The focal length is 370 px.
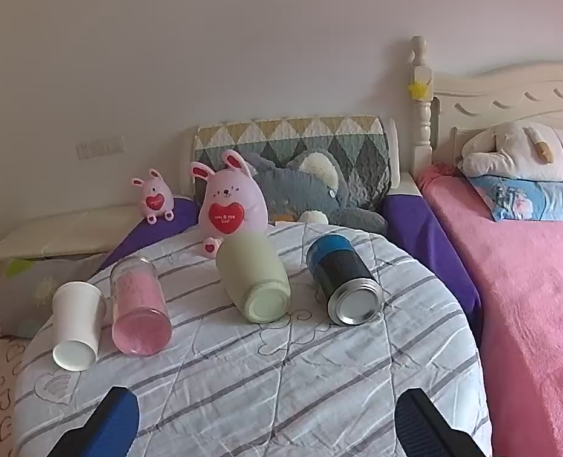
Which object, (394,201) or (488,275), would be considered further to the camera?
(394,201)

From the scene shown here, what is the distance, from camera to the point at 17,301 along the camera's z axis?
110.3 centimetres

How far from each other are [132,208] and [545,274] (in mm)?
1573

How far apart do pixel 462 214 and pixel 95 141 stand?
58.62 inches

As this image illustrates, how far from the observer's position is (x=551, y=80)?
3.626 feet

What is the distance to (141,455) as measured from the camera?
266mm

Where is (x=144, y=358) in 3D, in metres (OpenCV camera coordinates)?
(-0.156, 0.144, 0.385)

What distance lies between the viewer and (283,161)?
122.5cm

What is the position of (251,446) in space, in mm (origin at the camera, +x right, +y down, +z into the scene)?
(-24, 179, 271)

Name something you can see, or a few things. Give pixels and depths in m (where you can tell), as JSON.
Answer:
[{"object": "pale green cup", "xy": [254, 278], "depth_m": 0.411}, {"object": "pink plush rabbit", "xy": [227, 203], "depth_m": 0.584}, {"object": "pink glass jar", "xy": [139, 306]}, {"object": "striped quilt", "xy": [261, 424], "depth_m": 0.293}, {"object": "dark blue can", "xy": [344, 280], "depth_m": 0.392}, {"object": "white paper cup", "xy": [77, 324], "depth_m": 0.366}]

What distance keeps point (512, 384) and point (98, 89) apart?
1724mm

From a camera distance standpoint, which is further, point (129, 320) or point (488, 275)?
point (488, 275)

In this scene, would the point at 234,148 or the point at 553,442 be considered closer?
the point at 553,442

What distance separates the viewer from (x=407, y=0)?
1.129 metres

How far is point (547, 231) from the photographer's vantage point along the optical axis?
0.895 metres

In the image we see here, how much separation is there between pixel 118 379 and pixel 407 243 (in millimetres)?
721

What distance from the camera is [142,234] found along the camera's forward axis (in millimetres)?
1048

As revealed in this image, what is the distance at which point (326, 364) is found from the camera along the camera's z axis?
355 millimetres
